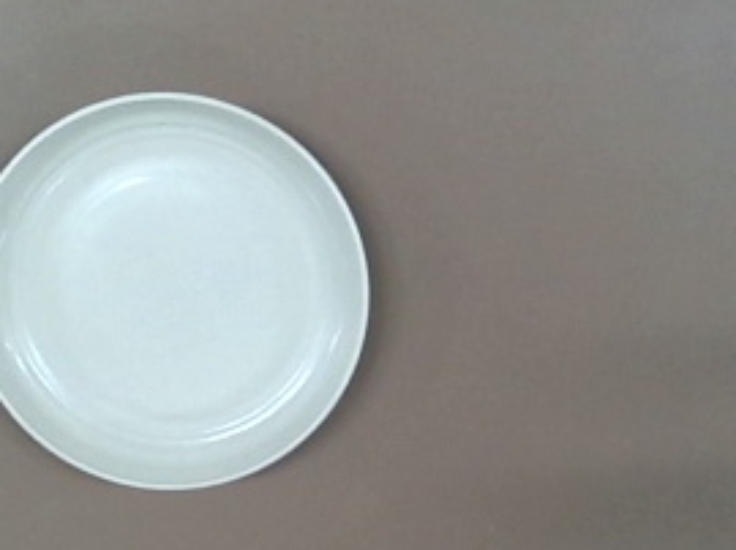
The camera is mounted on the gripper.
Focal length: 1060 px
Q: how far is the spot at pixel (508, 23) from the spot at pixel (339, 251) in real life
Answer in meters. Tell me briefly.
A: I get 0.140 m.
Q: How far does the spot at pixel (339, 251) lie from the point of view of this shot? Answer in meters. Tell me briefly.
A: 0.527 m from the camera.
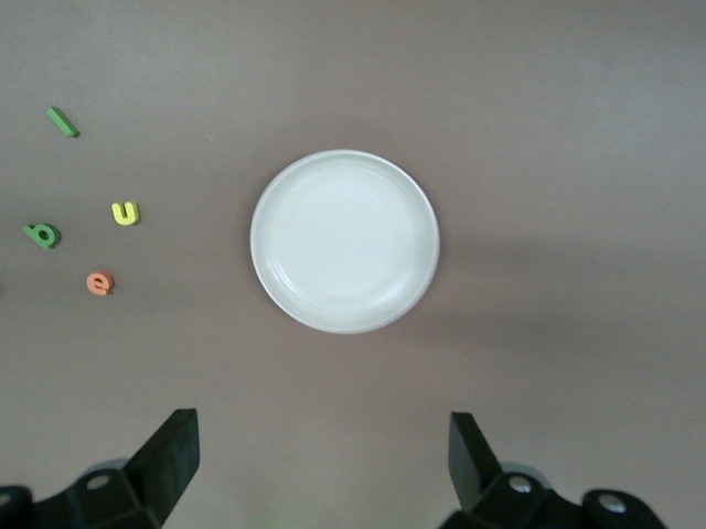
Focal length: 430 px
Q: how far is the spot at pixel (684, 444) from the spot at pixel (22, 79) in real life
Answer in meters. Tell me briefly.
A: I get 0.879 m.
Q: How far does the spot at pixel (341, 204) lie from the point of view of this shot? Answer in meters. Tell me briefly.
A: 0.460 m from the camera.
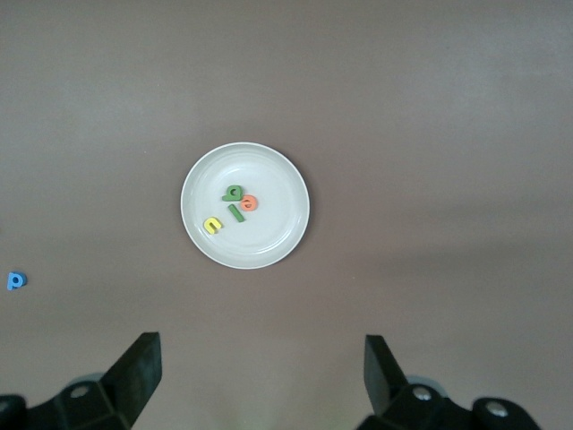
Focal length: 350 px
Q: how far is the spot at pixel (239, 61) from the spot at pixel (157, 35) in real life
Answer in meters. Tell me briefly.
A: I get 0.127 m.
Q: How far does the spot at pixel (502, 206) lie from the point of view of this shot? Answer in meters. Tell me briefly.
A: 0.543 m from the camera.
